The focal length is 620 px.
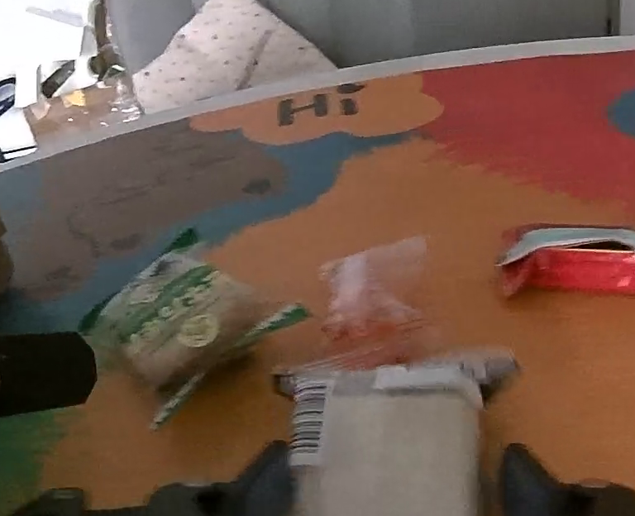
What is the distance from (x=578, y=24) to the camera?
1.72 meters

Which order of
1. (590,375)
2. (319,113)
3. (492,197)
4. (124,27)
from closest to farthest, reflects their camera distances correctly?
1. (590,375)
2. (492,197)
3. (319,113)
4. (124,27)

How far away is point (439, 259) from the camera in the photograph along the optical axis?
0.24 metres

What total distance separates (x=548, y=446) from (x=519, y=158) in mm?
164

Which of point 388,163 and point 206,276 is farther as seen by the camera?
point 388,163

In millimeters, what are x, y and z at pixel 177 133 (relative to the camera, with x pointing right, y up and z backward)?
(-94, 82, -398)

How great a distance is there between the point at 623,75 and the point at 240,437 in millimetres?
316

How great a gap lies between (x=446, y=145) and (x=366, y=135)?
0.155 ft

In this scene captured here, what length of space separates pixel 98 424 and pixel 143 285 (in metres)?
0.06

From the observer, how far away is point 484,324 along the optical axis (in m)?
0.20

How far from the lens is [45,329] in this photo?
0.26 meters

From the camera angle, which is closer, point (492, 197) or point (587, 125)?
point (492, 197)

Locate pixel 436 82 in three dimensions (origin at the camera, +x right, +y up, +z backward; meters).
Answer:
(0.073, 0.112, -0.375)

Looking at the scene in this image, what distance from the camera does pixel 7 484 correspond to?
0.20 metres

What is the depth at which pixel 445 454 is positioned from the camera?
12.4 cm

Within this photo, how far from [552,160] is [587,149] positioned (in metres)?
0.02

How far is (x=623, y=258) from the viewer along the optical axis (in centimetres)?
19.1

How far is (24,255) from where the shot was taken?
320mm

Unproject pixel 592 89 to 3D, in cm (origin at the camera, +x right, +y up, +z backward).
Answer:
(15.9, 10.3, -33.2)

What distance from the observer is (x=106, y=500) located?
7.11 inches

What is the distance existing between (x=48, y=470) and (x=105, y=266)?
0.383 ft

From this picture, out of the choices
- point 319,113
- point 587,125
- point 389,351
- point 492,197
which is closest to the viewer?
point 389,351

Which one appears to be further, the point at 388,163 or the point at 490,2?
the point at 490,2
